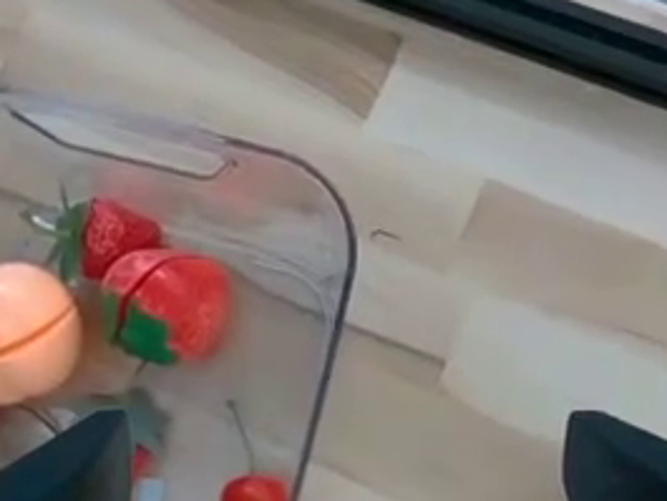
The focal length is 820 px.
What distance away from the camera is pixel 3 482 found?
0.259 feet

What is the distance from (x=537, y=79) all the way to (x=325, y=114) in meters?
0.087

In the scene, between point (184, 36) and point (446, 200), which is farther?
point (184, 36)

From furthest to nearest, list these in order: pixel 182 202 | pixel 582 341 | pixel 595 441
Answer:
pixel 182 202, pixel 582 341, pixel 595 441

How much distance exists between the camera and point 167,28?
36.4 centimetres

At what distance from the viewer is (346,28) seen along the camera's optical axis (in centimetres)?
35.6

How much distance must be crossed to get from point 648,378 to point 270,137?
178 millimetres

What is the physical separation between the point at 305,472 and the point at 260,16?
19.4cm

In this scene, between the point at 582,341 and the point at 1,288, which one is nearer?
the point at 1,288

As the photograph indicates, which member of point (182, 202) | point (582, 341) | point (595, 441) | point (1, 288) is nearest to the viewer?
point (595, 441)

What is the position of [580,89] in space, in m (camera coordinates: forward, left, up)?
(0.341, -0.099, 0.064)

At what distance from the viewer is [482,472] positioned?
1.018 feet

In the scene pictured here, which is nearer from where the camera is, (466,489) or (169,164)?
(466,489)

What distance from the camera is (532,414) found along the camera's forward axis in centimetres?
31.4

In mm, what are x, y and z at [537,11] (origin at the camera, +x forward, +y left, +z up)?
(334, -80, 94)

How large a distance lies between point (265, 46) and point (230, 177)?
0.195ft

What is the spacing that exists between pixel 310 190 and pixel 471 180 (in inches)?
2.57

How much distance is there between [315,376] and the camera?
32.4cm

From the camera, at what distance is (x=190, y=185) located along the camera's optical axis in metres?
0.347

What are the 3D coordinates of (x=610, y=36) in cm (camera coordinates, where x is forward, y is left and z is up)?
(33.1, -10.7, 8.3)

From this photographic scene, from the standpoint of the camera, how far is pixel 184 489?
317mm

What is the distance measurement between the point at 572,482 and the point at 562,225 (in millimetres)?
233

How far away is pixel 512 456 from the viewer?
0.311 metres
